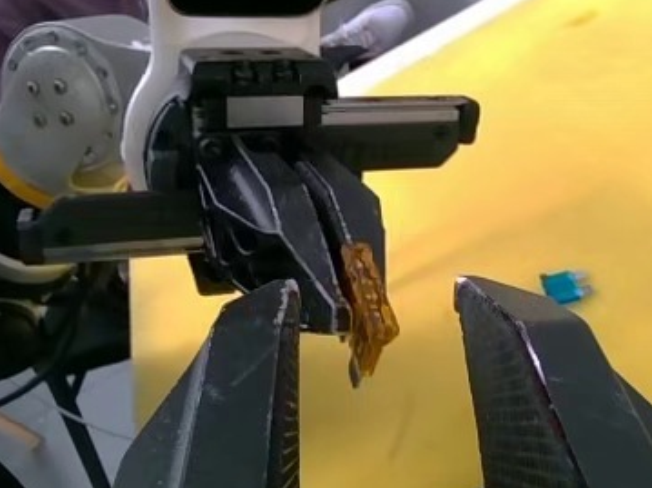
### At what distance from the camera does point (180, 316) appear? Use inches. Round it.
16 in

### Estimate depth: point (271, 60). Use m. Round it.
0.17 m

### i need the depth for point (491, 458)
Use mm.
93 mm

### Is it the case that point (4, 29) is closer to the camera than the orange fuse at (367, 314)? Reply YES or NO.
NO

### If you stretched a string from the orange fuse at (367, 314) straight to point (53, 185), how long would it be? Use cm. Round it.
21 cm

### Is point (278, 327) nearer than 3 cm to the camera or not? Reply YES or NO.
NO

